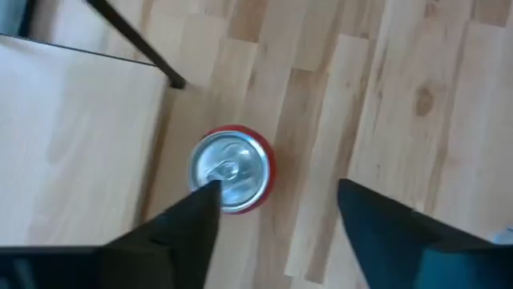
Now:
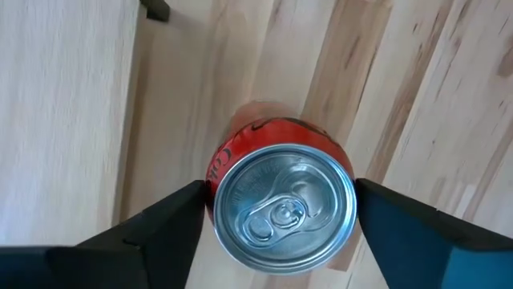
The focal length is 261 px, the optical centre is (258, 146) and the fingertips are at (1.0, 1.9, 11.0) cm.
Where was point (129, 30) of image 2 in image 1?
[158, 95]
